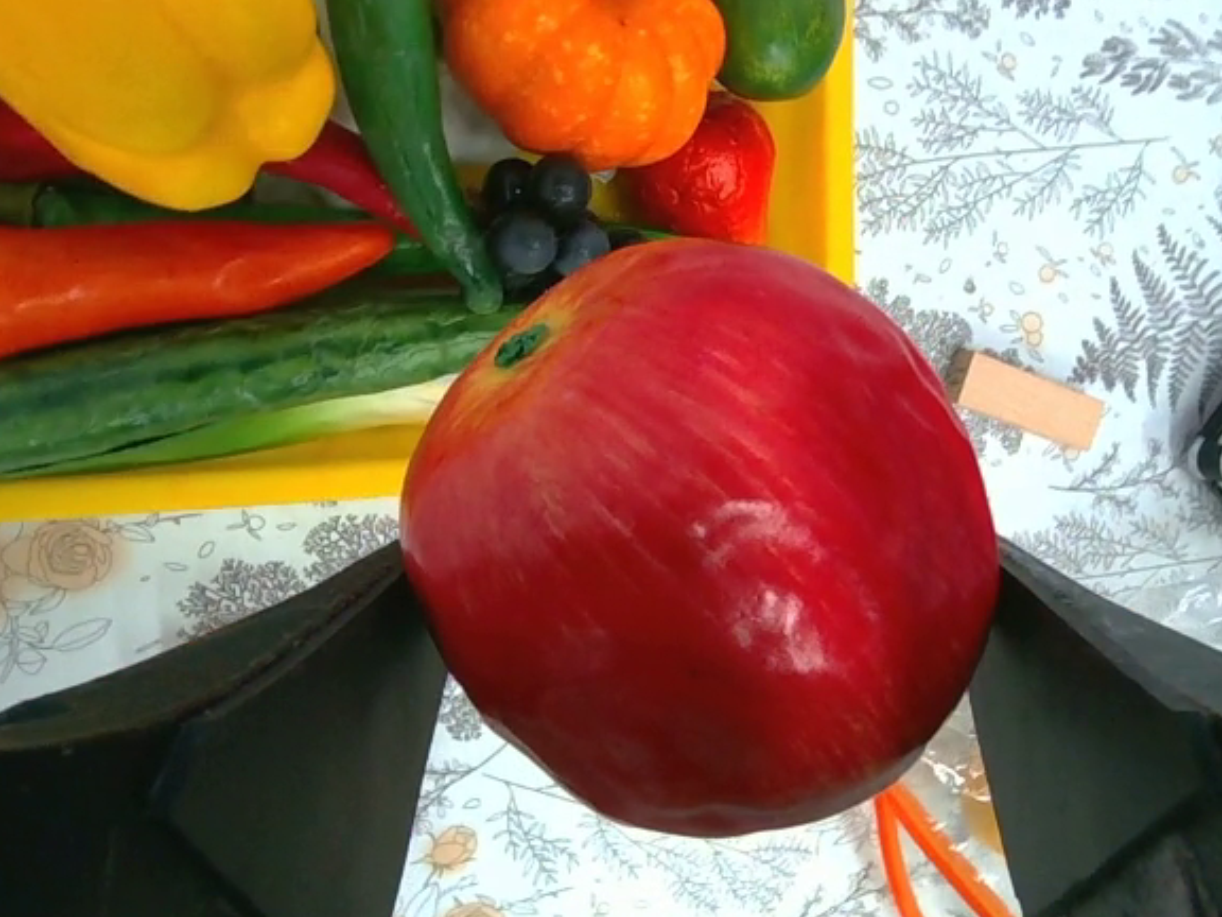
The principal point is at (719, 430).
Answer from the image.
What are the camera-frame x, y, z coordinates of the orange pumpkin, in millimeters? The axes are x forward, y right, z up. [233, -36, 103]
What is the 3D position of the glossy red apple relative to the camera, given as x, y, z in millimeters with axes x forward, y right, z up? [99, -3, -10]
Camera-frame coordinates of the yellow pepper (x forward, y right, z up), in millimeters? [180, -121, 78]
